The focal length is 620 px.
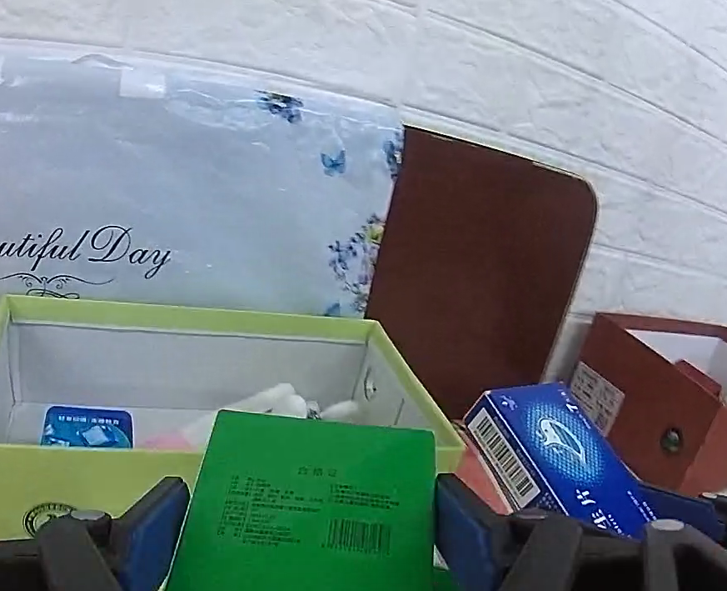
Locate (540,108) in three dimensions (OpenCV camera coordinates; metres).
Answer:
(0.153, -0.160, 0.500)

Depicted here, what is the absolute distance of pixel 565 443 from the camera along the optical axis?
0.737 ft

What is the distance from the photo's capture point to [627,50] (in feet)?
1.666

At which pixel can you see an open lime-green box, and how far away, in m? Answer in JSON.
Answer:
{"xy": [2, 481], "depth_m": 0.257}

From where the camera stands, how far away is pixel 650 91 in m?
0.535

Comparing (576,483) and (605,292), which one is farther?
(605,292)

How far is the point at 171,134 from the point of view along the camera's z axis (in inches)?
14.86

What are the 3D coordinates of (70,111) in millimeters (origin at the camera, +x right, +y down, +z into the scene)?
(-181, -119, 346)

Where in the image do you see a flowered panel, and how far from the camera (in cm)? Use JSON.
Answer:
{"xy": [52, 222], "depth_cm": 36.7}

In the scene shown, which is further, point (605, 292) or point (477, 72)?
point (605, 292)

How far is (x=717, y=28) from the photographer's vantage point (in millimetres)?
537

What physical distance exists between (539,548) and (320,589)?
50 millimetres

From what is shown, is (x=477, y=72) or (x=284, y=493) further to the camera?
(x=477, y=72)

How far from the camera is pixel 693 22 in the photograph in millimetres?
523

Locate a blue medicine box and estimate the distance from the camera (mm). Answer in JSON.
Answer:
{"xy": [548, 448], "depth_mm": 220}

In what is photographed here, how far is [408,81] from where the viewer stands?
44.9cm

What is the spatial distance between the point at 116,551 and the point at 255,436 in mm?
52

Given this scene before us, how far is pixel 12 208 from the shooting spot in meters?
0.353

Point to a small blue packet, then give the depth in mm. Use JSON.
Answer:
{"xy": [87, 427], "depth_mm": 326}

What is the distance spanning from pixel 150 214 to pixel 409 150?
19.0 centimetres

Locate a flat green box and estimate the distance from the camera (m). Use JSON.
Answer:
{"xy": [311, 523], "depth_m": 0.128}

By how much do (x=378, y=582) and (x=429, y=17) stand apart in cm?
41.6
